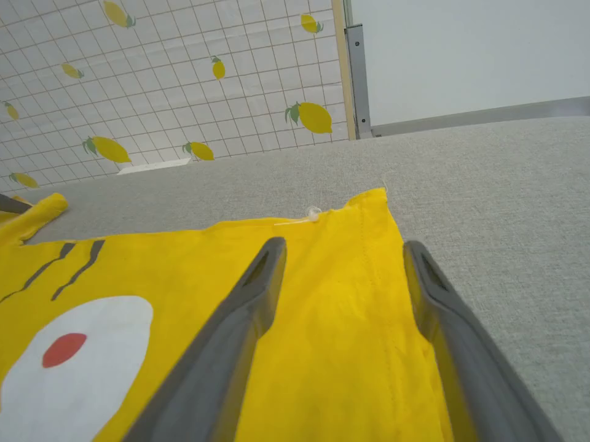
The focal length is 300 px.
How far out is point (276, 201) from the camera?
243 millimetres

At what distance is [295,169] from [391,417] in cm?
21.9

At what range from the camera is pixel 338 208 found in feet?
0.712

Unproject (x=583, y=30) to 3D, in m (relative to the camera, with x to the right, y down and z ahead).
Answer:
(0.816, -0.547, 0.729)

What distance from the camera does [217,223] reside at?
23.6 cm

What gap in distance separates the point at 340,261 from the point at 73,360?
148 mm

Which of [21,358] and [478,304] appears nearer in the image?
[478,304]

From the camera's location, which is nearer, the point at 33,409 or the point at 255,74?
the point at 33,409

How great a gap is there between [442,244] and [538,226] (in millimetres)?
58

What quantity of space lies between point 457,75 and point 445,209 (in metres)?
0.880

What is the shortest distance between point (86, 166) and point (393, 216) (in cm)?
105.6

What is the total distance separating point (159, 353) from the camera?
0.517ft

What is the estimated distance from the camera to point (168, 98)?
81.2cm

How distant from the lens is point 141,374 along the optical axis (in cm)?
15.1

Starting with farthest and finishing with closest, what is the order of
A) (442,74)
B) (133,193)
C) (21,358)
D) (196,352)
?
(442,74) > (133,193) > (21,358) > (196,352)

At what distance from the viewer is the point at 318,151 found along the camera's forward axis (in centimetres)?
31.0

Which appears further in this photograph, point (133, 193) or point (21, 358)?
point (133, 193)

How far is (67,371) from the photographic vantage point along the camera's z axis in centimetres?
16.2

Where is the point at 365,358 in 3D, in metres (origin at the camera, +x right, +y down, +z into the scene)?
(0.030, 0.059, 0.125)

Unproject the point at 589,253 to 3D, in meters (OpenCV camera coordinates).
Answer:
(0.153, 0.017, 0.137)

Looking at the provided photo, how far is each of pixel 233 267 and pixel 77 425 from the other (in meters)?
0.099

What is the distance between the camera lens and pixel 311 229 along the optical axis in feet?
0.648

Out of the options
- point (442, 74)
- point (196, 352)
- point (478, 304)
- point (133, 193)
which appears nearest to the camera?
point (196, 352)
